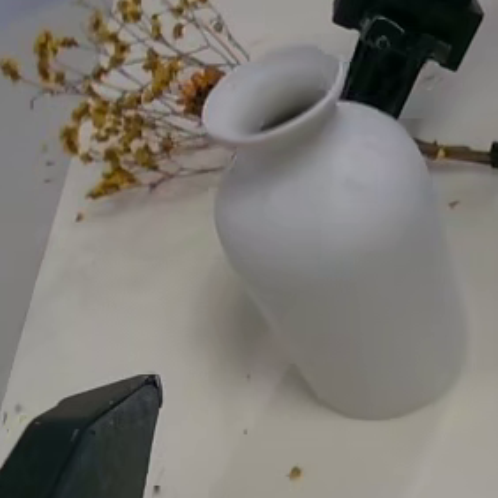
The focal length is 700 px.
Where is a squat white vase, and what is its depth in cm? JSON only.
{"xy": [327, 212], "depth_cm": 21.6}
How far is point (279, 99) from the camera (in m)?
0.230
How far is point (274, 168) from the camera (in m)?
0.212
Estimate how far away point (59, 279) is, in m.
0.427
